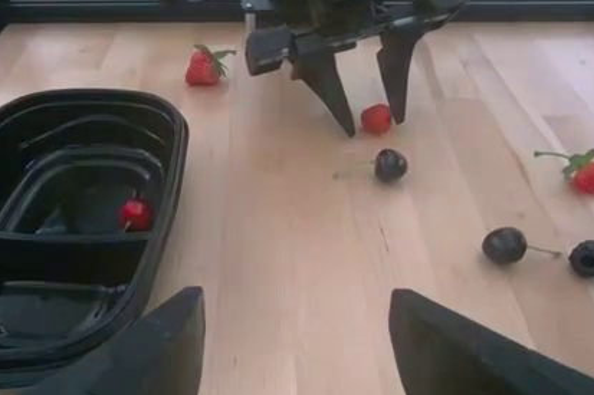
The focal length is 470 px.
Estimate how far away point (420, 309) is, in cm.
9.3
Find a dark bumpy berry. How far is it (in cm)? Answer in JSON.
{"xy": [591, 254], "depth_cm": 29.6}
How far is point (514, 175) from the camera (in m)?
0.37
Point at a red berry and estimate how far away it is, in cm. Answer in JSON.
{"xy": [374, 117], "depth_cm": 40.3}
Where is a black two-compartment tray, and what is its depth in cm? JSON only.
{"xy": [13, 273], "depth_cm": 29.4}
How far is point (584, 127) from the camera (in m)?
0.41
